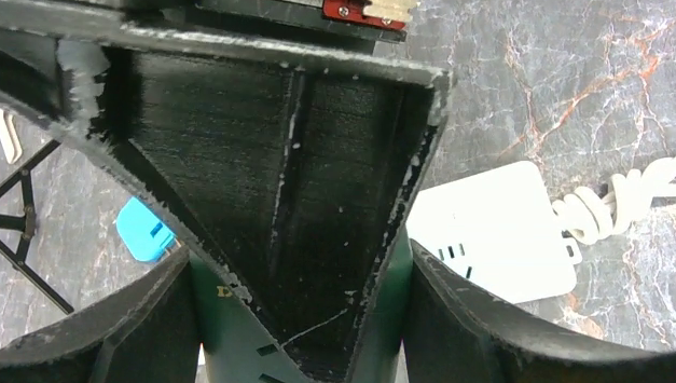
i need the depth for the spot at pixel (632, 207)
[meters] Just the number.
0.259

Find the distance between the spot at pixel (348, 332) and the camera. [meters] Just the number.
0.102

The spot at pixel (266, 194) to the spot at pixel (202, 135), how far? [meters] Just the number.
0.016

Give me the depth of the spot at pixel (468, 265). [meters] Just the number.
0.282

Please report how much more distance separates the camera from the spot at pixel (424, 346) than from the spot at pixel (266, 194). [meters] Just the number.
0.031

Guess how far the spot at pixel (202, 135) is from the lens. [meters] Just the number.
0.078

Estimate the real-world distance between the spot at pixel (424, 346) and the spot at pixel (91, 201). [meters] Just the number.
0.419

